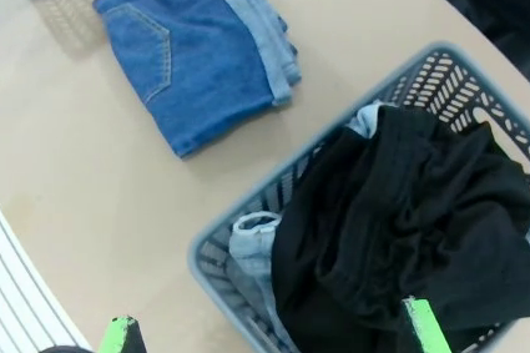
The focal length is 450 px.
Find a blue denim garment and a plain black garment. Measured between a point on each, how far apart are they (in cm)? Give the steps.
Blue denim garment: pixel (187, 55), depth ≈ 47.0 cm
Plain black garment: pixel (418, 211), depth ≈ 33.8 cm
Gap in the image plane ≈ 26.9 cm
Depth gap = 47.0 − 33.8 = 13.2 cm
Total distance = √(gap in the image plane² + depth gap²) = √(26.9² + 13.2²) = 30.0 cm
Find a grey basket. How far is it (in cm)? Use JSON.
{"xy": [443, 84], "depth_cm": 42.5}
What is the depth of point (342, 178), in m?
0.358
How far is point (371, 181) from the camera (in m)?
0.337
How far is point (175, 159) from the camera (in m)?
0.478
